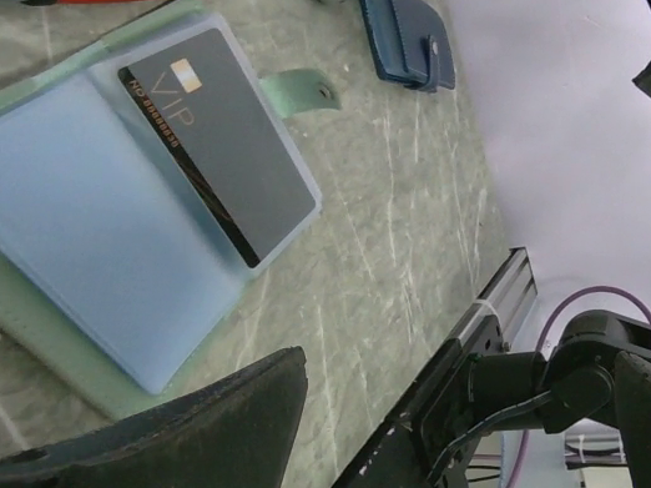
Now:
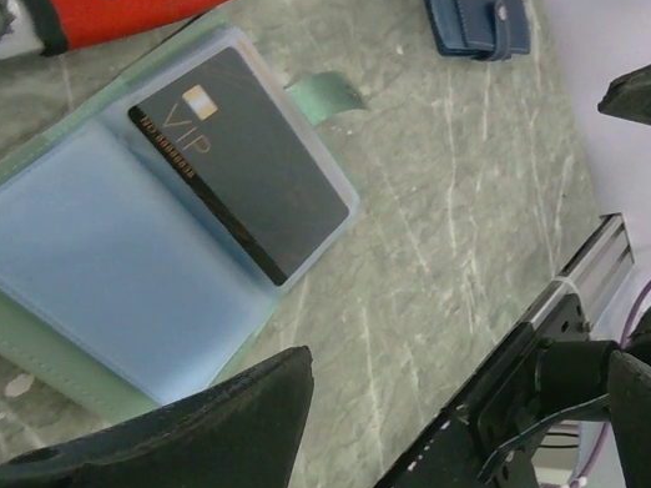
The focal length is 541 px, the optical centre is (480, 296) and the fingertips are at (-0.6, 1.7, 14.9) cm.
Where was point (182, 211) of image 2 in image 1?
[162, 180]
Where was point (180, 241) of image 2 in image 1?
[161, 210]
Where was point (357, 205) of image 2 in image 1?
[320, 200]
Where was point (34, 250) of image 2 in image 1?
[19, 196]
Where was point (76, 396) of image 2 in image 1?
[58, 368]
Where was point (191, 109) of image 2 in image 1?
[178, 80]
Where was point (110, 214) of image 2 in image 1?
[95, 171]
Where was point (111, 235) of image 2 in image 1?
[95, 193]
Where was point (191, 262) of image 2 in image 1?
[171, 234]
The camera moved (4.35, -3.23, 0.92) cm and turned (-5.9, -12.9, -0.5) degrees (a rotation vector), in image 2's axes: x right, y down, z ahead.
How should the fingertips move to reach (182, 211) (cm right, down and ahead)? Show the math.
Match in image 1: (162, 180)
Lens distortion: small
With the camera's turn undone = (162, 180) rotated by (5.9, 12.9, 0.5) degrees = (304, 132)
Shift in x = 304 - 182 = 122 px
Pixels from centre = 304 - 480 = -176 px
Depth = (focal length * move right - pixels from centre * move ahead) / shift = (541 * 4.35 - (-176) * 0.92) / 122 = (2353.35 - (-161.92)) / 122 = 2515.27 / 122 = 20.6 cm
Right of the camera: about -11.5 cm
Down from the camera: about -3.3 cm
From the fingertips = (right, down, depth) - fingertips = (-11.5, -3.3, 20.6) - (-0.6, 1.7, 14.9) = (-10.9, -5.0, 5.7) cm
Is that point where the fingertips would close? no
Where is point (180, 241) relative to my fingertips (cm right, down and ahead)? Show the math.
Match in image 1: (161, 210)
Lens distortion: small
With the camera's turn undone = (161, 210) rotated by (5.9, 12.9, 0.5) degrees = (304, 161)
Shift in x = 304 - 180 = 124 px
Pixels from centre = 304 - 480 = -176 px
Depth = (focal length * move right - pixels from centre * move ahead) / shift = (541 * 4.35 - (-176) * 0.92) / 124 = (2353.35 - (-161.92)) / 124 = 2515.27 / 124 = 20.3 cm
Right of the camera = (x - centre x) * depth / focal length = (180 - 480) * 20.3 / 541 = -11.3 cm
Down from the camera = (y - centre y) * depth / focal length = (241 - 296) * 20.3 / 541 = -2.1 cm
From the fingertips = (right, down, depth) - fingertips = (-11.3, -2.1, 20.3) - (-0.6, 1.7, 14.9) = (-10.7, -3.8, 5.4) cm
Is that point where the fingertips would close? no
